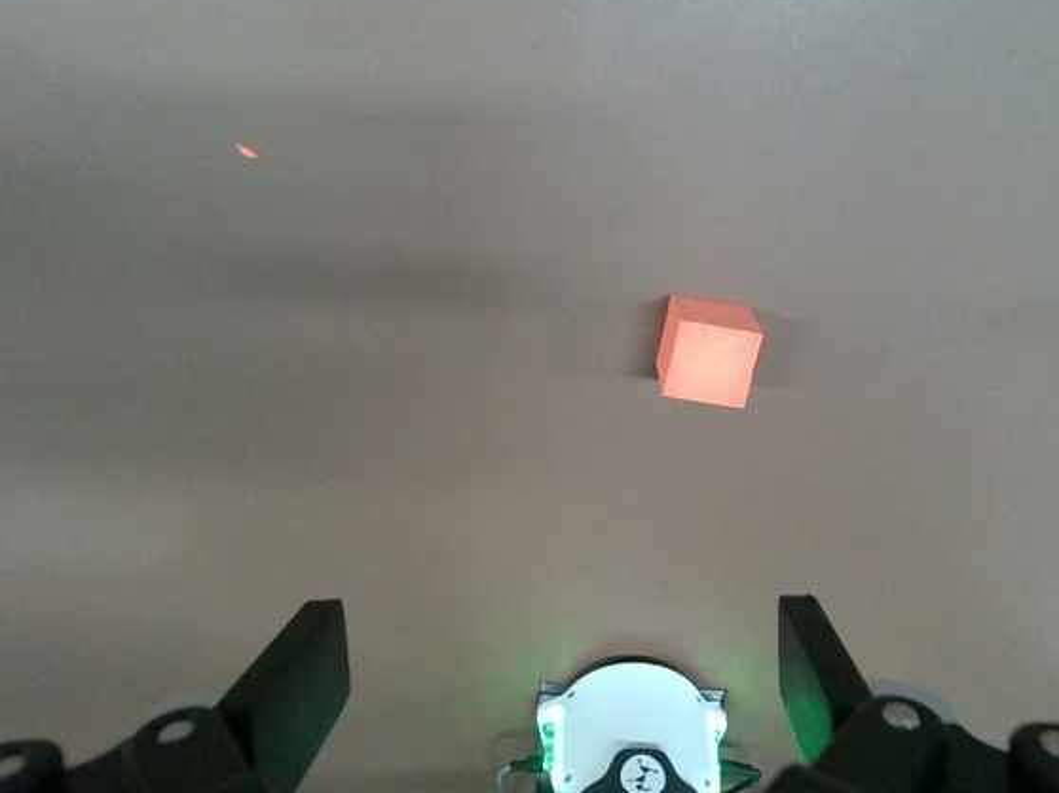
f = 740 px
[request] 20 cm wide hole, the orange block located at (710, 338) pass or not
Return a boolean.
[reply] true
[request] please estimate depth for the orange block located at (710, 338)
[reply] 52.1 cm
